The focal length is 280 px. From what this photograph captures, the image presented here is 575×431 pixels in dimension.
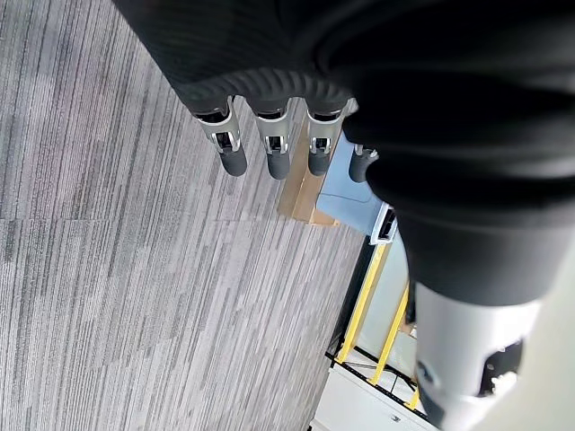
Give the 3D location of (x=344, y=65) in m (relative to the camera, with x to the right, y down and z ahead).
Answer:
(0.010, -0.034, 0.057)

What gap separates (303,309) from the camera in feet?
5.05

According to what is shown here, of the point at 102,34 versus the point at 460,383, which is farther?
the point at 102,34

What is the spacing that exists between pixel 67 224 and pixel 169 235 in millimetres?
202

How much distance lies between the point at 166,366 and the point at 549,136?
3.132 feet

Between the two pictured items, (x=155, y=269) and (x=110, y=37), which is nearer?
(x=110, y=37)

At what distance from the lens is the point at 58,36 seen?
393 millimetres

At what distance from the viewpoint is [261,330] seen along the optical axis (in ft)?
3.97

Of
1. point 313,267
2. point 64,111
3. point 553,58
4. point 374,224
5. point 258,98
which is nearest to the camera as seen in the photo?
point 553,58

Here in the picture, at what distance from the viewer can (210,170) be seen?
0.70 m

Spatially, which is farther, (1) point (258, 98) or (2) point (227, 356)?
(2) point (227, 356)

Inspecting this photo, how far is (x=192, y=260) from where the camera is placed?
756 millimetres

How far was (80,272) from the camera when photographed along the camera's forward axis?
1.756 ft

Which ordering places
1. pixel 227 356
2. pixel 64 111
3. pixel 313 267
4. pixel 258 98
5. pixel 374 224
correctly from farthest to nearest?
1. pixel 313 267
2. pixel 227 356
3. pixel 374 224
4. pixel 64 111
5. pixel 258 98

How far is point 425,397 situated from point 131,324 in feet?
2.44

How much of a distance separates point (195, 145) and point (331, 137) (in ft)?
1.81

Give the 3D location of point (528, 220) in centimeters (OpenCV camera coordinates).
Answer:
(4.0, -0.2, 4.8)

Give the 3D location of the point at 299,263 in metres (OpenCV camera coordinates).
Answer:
(0.028, 0.151, 1.321)

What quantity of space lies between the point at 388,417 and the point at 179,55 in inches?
108.55

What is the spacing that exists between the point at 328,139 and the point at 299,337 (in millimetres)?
1617

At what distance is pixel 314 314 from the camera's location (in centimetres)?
175.5

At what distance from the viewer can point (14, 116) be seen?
0.39 m

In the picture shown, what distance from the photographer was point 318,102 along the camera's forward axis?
10.3 centimetres
